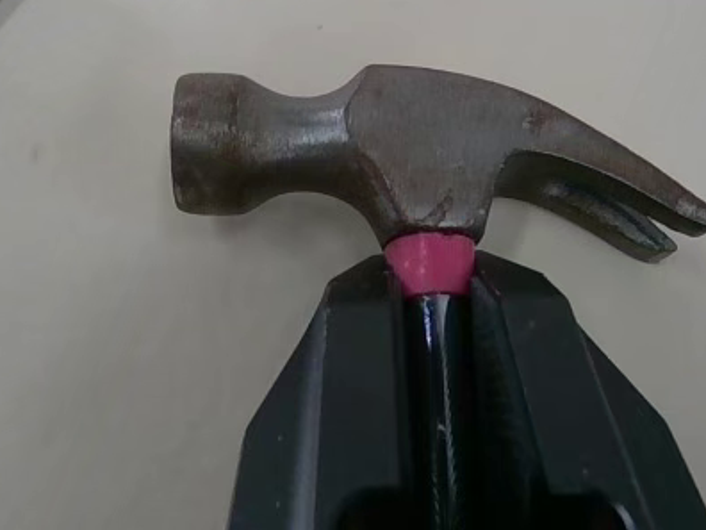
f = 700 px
Prompt: What's the camera's distance to point (x=498, y=102)? Answer in millimetres. Roughly is fine. Use a full sentence.
Response: Point (x=498, y=102) has a depth from the camera of 99 mm.

Prompt: What margin of depth does point (x=435, y=132) have over point (x=248, y=470)? Answer in millimetres. Roughly is fine. Use a full sentence.
Response: Along the viewing axis, point (x=435, y=132) lies beyond point (x=248, y=470) by 34 mm.

Prompt: Distance of point (x=4, y=182) from the lens? Answer in millimetres. Roughly is fine. Use a full sentence.
Response: The distance from the camera to point (x=4, y=182) is 111 mm.

Prompt: Let me know the depth of point (x=689, y=380). Answer in millimetres. Roughly is fine. Use a full sentence.
Response: The picture puts point (x=689, y=380) at a depth of 94 mm.

Prompt: Tell me the distance from the viewpoint to point (x=640, y=331). Answer in millimetres. Roughly is fine. Use a full sentence.
Response: The distance between the lens and point (x=640, y=331) is 97 mm.

